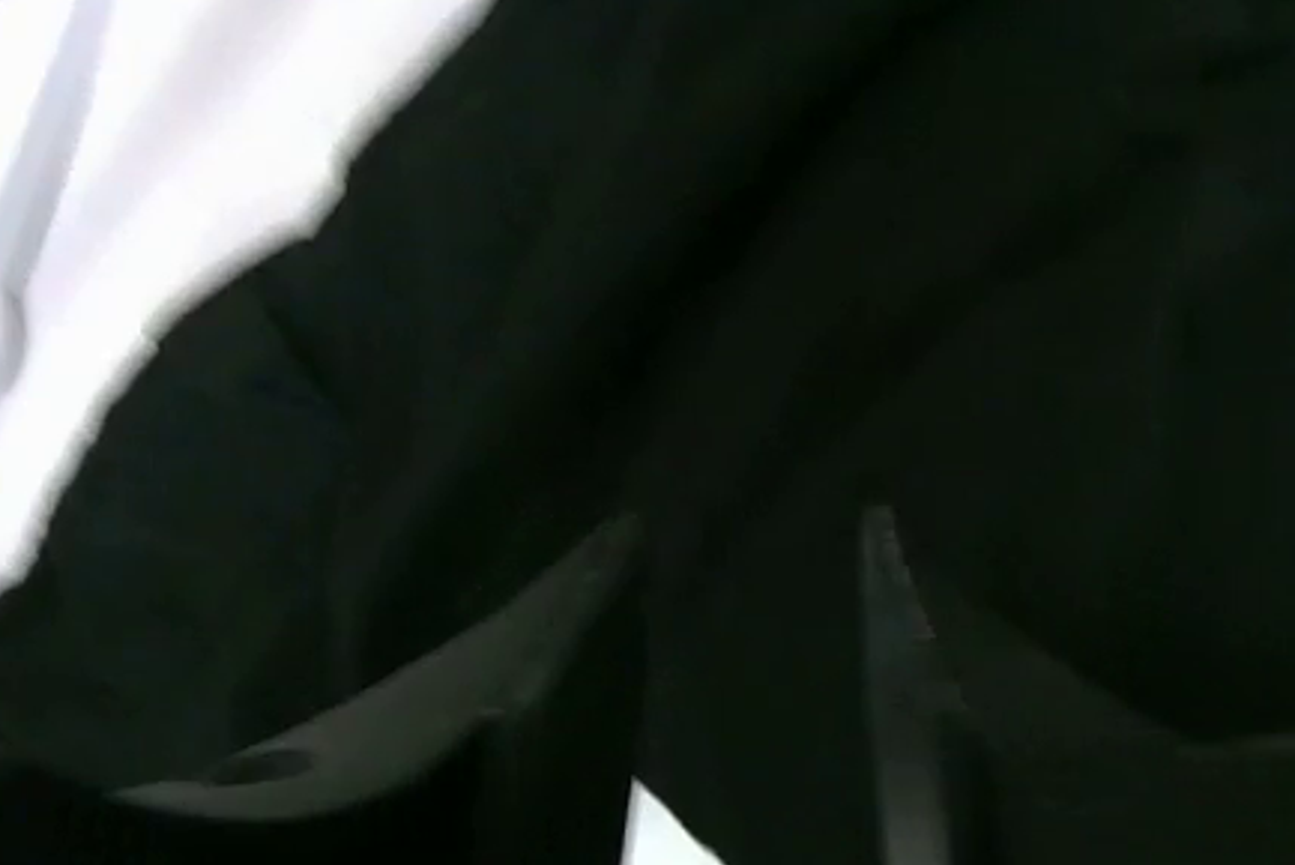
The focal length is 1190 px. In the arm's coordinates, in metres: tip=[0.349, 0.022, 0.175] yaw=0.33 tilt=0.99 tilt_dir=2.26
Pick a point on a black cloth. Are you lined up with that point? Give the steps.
Black cloth: pixel (1036, 61)
Where the gripper would land, going straight down: (1061, 479)
Error right in the image ≈ -0.006 m
Error up in the image ≈ 0.098 m
Image right, in the arm's axes = (cos(yaw), sin(yaw)) = (cos(0.33), sin(0.33)) = (0.946, 0.324)
Image up, in the arm's axes = (-sin(yaw), cos(yaw)) = (-0.324, 0.946)
Move = error right × image right + error up × image up = -0.006 × (0.946, 0.324) + 0.098 × (-0.324, 0.946) = (-0.037, 0.091) m
Target = tip + move = (0.349, 0.022) + (-0.037, 0.091) = (0.312, 0.113) m
Length of the move = √((-0.037)² + 0.091²) = 0.098 m
Lined up (within 0.02 m)? 0.098 ≥ 0.02, so no
